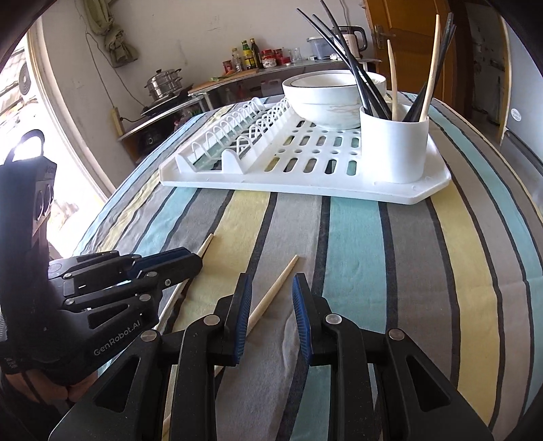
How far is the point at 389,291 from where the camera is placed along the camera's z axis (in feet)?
0.386

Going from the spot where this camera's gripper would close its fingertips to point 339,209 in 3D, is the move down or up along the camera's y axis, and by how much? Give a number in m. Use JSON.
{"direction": "up", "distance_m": 0.052}

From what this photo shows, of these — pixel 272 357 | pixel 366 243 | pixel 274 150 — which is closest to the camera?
pixel 272 357

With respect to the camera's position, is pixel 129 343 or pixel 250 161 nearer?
pixel 129 343

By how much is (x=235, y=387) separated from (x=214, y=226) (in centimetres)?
14.4

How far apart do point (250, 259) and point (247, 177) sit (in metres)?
0.101

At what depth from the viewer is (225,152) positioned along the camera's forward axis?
0.710 ft

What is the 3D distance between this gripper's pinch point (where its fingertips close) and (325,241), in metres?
0.056

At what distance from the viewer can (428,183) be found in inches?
5.78

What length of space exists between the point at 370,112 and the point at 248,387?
23.9cm

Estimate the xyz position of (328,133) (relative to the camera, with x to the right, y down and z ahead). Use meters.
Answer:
(0.082, -0.132, 0.264)

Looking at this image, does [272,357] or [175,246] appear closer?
[272,357]

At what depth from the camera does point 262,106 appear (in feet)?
1.292

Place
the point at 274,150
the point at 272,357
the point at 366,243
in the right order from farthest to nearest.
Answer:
the point at 274,150 > the point at 366,243 > the point at 272,357

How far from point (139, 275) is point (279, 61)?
1.588 m

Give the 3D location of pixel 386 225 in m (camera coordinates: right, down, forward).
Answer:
(0.095, -0.002, 0.152)

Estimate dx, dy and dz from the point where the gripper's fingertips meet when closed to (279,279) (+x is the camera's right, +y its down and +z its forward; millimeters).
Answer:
(6, 0, 14)

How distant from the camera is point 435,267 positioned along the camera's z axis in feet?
0.380

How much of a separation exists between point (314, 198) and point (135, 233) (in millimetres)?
220

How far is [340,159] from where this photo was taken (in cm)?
21.1

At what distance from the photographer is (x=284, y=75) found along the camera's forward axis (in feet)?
4.100

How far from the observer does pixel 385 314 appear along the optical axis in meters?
0.109

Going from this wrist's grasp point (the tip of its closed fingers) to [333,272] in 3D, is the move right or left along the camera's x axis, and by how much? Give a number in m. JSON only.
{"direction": "right", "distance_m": 0.043}

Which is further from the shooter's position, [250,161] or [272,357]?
[250,161]

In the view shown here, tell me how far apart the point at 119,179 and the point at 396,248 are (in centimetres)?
161.9

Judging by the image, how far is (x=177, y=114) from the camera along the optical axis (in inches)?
47.52

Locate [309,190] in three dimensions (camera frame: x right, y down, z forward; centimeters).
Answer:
(3.6, -3.4, 18.3)
